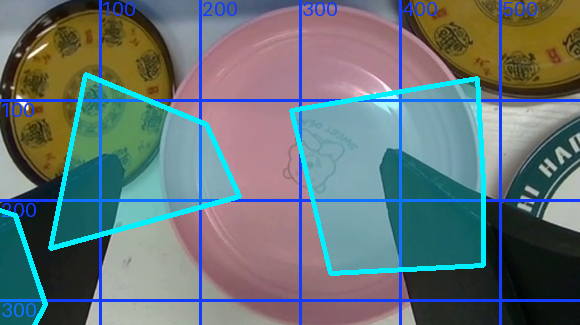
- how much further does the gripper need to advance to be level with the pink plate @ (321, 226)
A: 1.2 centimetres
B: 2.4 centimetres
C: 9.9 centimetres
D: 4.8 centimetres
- D
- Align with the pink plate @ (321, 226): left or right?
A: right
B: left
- A
